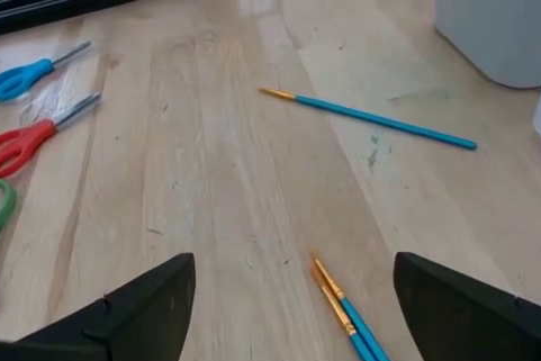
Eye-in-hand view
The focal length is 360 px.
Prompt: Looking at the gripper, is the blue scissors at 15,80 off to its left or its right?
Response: Left.

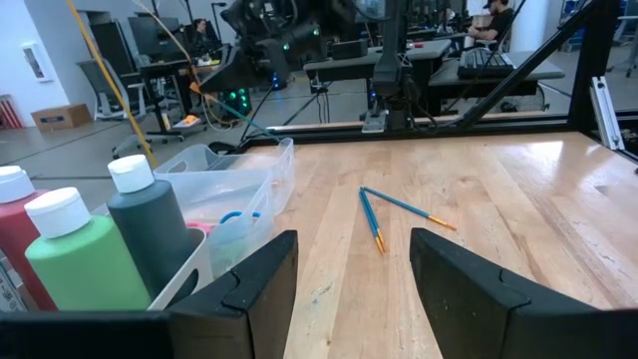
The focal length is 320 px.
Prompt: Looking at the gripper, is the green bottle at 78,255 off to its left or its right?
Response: Left.

